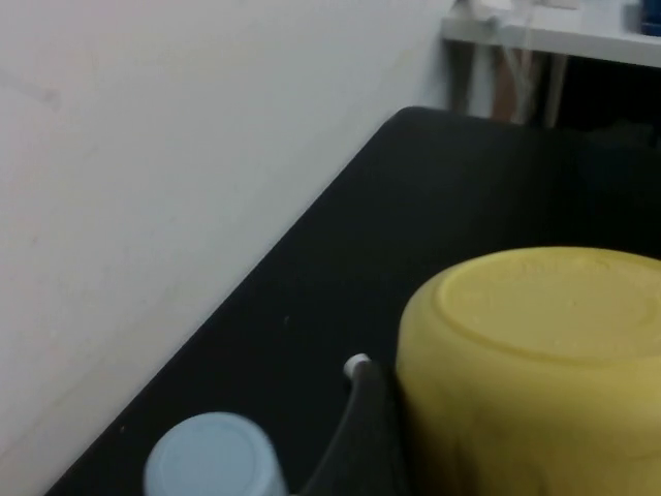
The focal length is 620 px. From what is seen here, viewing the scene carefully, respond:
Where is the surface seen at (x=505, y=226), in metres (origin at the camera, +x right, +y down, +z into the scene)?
(0.186, -0.030, 0.644)

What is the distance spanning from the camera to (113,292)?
1.511ft

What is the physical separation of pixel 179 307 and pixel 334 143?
0.932ft

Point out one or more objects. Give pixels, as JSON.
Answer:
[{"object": "light blue cup", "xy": [212, 460]}]

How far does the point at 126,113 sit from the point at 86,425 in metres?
0.23

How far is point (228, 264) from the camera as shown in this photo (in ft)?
1.91

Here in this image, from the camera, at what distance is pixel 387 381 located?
4.09 inches

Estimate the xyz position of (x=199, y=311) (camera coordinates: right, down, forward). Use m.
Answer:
(-0.111, 0.049, 0.559)

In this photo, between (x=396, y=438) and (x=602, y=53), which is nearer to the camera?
(x=396, y=438)

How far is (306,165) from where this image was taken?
2.197ft

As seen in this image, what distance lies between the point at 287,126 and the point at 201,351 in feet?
0.80

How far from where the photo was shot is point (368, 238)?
2.047 ft

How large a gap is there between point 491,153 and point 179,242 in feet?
1.42

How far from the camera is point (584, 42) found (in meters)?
0.85

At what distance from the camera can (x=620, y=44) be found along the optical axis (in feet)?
2.72

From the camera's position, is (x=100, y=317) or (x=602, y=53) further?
(x=602, y=53)

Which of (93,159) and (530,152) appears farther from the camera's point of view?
(530,152)

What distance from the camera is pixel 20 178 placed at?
1.212 ft
